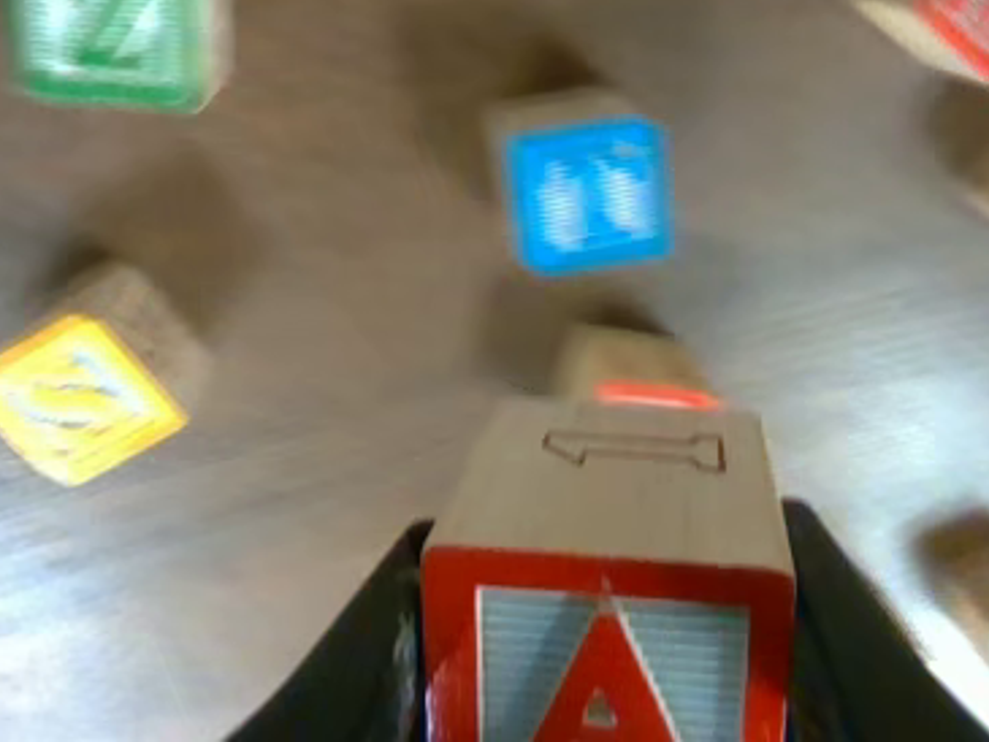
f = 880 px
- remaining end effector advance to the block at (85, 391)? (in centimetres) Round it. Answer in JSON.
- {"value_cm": 8}
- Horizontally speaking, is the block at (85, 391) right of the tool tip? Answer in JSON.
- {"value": false}
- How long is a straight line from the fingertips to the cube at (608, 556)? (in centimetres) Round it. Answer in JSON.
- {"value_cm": 3}
